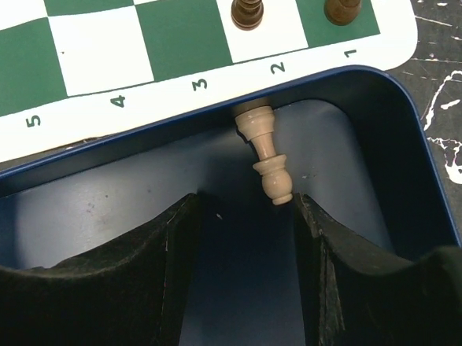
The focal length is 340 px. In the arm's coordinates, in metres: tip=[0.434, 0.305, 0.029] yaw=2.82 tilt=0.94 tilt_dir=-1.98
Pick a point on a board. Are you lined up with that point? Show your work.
Board: pixel (77, 54)
Spot straight below the gripper: (243, 200)
Offset right in the picture ≈ -0.073 m
Offset up in the picture ≈ 0.065 m
Picture right, in the arm's axes = (cos(yaw), sin(yaw)) = (cos(2.82), sin(2.82)) = (-0.949, 0.316)
Picture up, in the arm's axes = (-sin(yaw), cos(yaw)) = (-0.316, -0.949)
Move = offset right × picture right + offset up × picture up = -0.073 × (-0.949, 0.316) + 0.065 × (-0.316, -0.949) = (0.049, -0.085) m
New position = tip + move = (0.434, 0.305) + (0.049, -0.085) = (0.483, 0.220) m
Length of the move = √(0.049² + (-0.085)²) = 0.098 m
Lined up (within 0.02 m)? 0.098 ≥ 0.02, so no
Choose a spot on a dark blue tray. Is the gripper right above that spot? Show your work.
Dark blue tray: pixel (64, 202)
Spot straight below the gripper: (243, 200)
Offset right in the picture ≈ -0.079 m
Offset up in the picture ≈ -0.001 m
Picture right, in the arm's axes = (cos(yaw), sin(yaw)) = (cos(2.82), sin(2.82)) = (-0.949, 0.316)
Picture up, in the arm's axes = (-sin(yaw), cos(yaw)) = (-0.316, -0.949)
Move = offset right × picture right + offset up × picture up = -0.079 × (-0.949, 0.316) + (-0.001) × (-0.316, -0.949) = (0.075, -0.024) m
New position = tip + move = (0.434, 0.305) + (0.075, -0.024) = (0.509, 0.281) m
Length of the move = √(0.075² + (-0.024)²) = 0.079 m
Lined up (within 0.02 m)? 0.079 ≥ 0.02, so no
